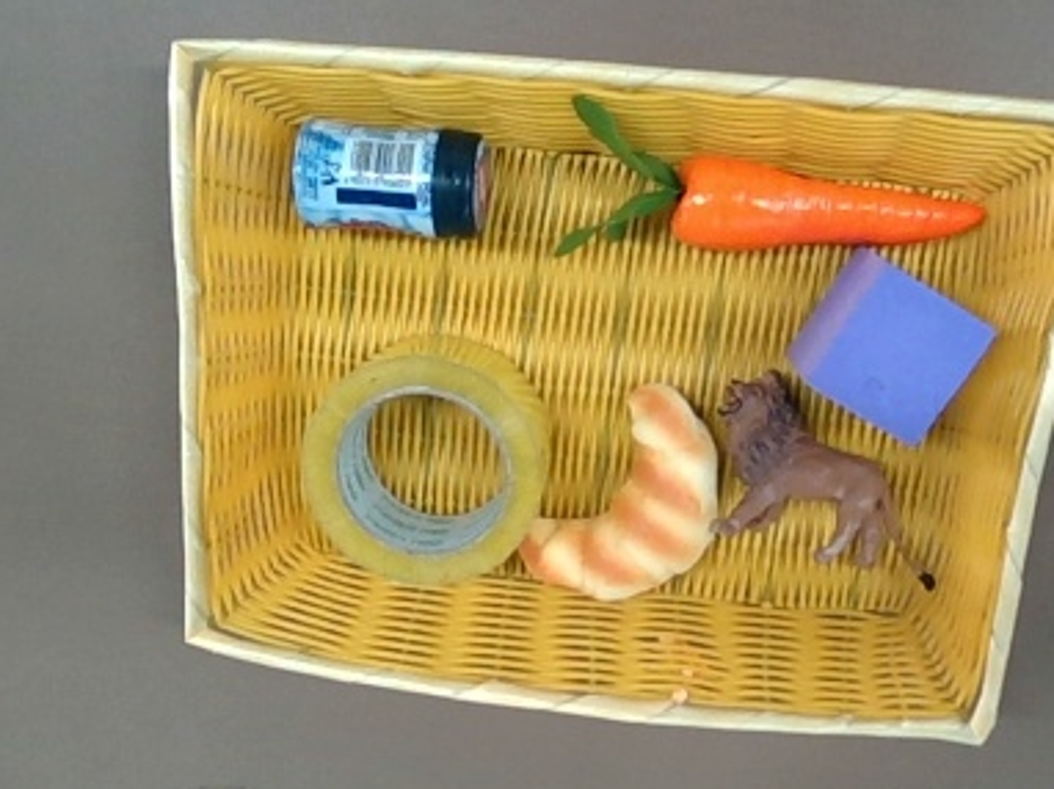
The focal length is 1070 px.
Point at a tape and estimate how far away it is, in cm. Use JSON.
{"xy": [420, 547], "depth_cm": 50.7}
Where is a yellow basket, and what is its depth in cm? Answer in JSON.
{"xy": [768, 638], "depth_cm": 53.7}
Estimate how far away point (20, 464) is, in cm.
55.6
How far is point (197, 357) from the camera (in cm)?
47.7
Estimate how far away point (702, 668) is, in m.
0.52
